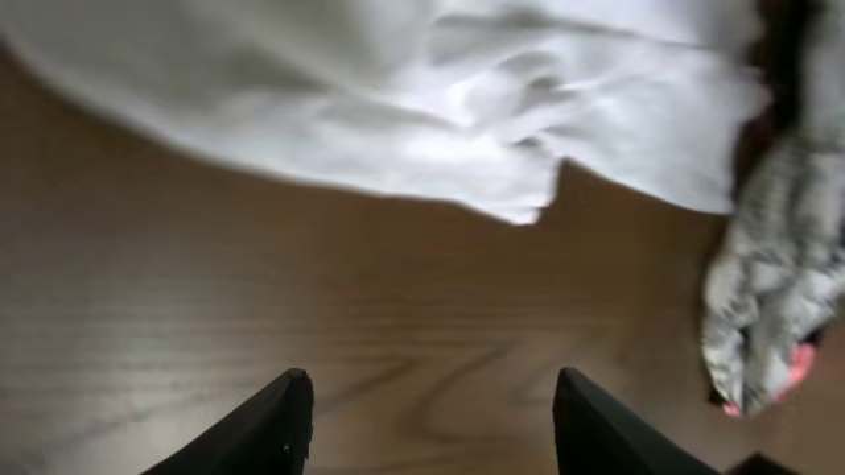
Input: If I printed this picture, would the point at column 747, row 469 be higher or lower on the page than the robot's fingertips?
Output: Lower.
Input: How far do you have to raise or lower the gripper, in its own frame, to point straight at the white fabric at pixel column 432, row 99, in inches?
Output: 1.4 inches up.
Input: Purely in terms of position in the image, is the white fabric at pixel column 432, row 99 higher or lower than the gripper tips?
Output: Higher.
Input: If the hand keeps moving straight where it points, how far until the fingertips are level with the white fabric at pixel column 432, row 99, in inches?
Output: 7.0 inches.
